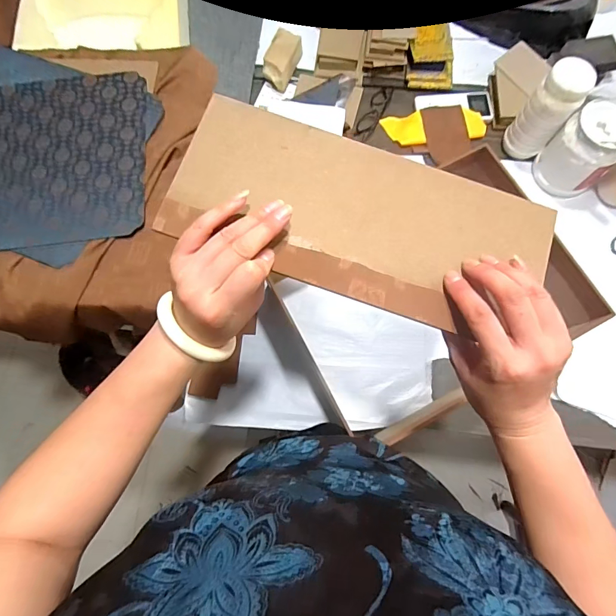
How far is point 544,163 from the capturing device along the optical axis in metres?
0.758

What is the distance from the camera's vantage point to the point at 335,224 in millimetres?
314

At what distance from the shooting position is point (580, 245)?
2.493 feet

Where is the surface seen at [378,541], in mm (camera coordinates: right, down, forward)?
(40, 134, 218)

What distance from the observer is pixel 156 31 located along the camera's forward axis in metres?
0.781

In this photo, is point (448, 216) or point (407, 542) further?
point (448, 216)

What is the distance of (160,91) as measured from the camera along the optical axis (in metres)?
0.621

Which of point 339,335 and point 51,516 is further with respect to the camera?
point 339,335

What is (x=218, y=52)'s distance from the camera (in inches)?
34.63

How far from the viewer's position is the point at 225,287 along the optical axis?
26.8 cm

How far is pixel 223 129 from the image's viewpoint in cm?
31.9

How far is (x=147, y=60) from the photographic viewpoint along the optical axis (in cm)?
63.9

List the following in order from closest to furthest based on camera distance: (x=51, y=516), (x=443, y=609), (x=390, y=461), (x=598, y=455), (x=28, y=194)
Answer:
1. (x=443, y=609)
2. (x=51, y=516)
3. (x=390, y=461)
4. (x=28, y=194)
5. (x=598, y=455)

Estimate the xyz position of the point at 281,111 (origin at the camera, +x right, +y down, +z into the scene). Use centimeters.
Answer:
(-5.7, -41.9, 81.5)

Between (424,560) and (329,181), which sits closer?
(424,560)

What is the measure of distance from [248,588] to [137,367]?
19.8 centimetres

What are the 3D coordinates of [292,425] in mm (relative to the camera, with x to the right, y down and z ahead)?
(-27, 208, 675)

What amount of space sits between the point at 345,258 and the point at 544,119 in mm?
625

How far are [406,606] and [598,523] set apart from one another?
0.717 feet

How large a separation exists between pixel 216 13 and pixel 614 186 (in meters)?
0.908

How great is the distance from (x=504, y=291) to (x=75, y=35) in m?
0.971

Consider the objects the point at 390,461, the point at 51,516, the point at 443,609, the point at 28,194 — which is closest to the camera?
the point at 443,609

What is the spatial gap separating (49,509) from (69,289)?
13.32 inches
